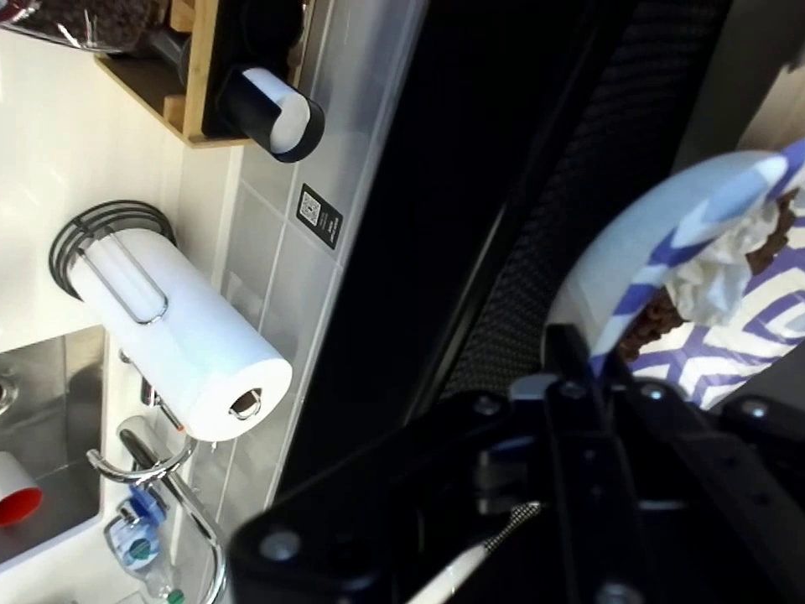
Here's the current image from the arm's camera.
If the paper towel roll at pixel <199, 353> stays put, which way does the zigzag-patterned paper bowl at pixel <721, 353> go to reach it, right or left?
left
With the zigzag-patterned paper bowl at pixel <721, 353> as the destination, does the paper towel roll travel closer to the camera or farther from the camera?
closer
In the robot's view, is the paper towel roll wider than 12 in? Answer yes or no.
no
